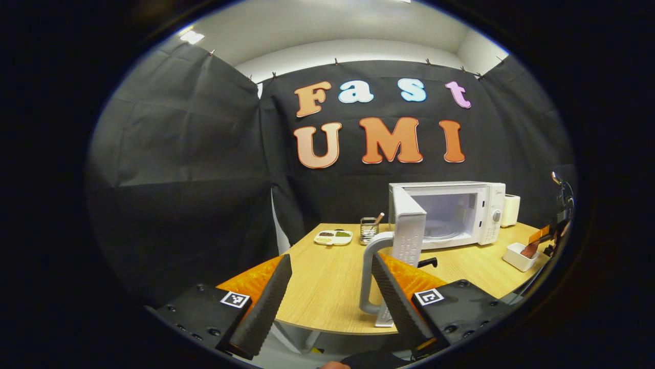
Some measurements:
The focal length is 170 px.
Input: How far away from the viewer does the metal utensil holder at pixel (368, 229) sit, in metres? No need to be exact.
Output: 0.65 m.
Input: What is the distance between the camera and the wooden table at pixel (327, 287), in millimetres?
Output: 340 mm.
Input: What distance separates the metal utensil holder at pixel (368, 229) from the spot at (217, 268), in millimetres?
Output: 790 mm.
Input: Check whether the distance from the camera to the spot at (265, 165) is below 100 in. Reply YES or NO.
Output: YES.
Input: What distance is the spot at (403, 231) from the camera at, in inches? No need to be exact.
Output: 5 in.
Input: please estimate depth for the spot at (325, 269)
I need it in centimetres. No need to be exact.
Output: 44 cm.
